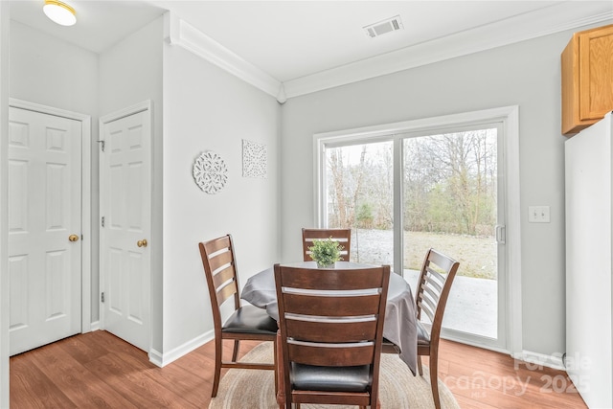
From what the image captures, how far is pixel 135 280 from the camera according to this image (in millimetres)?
2494

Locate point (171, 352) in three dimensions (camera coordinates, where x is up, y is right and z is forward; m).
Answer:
(-1.17, -1.06, 2.27)

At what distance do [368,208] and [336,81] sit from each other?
1.40 meters

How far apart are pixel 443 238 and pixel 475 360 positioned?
3.29ft

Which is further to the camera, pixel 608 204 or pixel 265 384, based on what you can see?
pixel 265 384

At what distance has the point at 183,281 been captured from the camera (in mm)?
2402

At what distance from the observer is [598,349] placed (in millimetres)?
1609

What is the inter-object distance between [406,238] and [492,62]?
1.66m

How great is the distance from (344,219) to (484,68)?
1.88m

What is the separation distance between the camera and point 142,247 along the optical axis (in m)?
2.41

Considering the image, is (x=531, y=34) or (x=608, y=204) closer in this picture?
(x=608, y=204)

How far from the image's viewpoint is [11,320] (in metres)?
2.28

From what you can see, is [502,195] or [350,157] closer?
[502,195]

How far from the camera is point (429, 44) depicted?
2580 millimetres

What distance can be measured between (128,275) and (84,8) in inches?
84.1

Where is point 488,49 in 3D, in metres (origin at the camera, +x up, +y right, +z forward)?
(1.28, 1.51, 2.39)

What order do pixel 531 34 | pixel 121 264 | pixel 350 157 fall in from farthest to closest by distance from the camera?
pixel 350 157, pixel 121 264, pixel 531 34

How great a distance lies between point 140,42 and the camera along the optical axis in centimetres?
242

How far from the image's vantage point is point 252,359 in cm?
228

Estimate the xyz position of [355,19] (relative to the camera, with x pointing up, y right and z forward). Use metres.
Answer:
(1.47, 0.39, 2.30)

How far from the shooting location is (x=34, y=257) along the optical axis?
7.95ft

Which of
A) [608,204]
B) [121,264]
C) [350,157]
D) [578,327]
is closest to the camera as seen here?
[608,204]

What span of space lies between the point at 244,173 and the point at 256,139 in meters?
0.44
